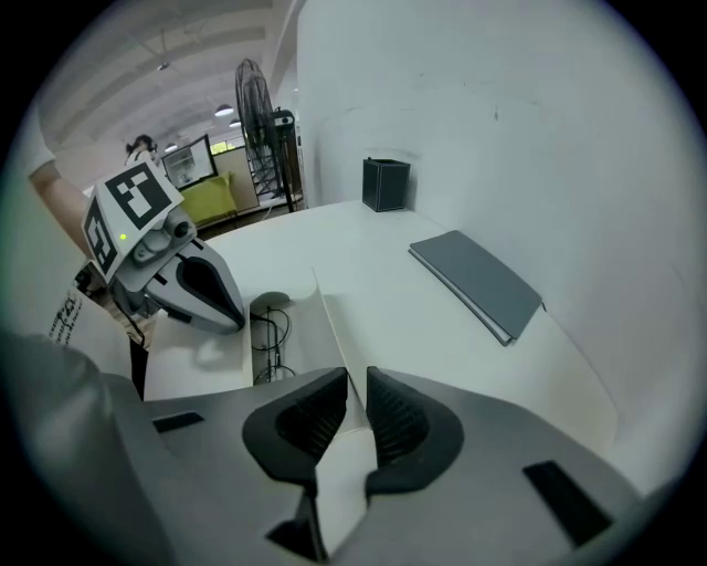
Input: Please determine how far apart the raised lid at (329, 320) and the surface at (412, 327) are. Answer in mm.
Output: They're about 102 millimetres apart.
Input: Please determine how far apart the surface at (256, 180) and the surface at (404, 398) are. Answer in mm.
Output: They're about 3261 millimetres apart.
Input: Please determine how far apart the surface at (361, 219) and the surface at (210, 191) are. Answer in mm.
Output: They're about 2579 millimetres apart.
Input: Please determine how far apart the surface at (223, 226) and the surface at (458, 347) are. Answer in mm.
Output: They're about 3006 millimetres apart.
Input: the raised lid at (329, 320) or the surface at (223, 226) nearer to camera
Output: That's the raised lid at (329, 320).
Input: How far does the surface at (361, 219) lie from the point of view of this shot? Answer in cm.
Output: It's about 38.7 centimetres away.
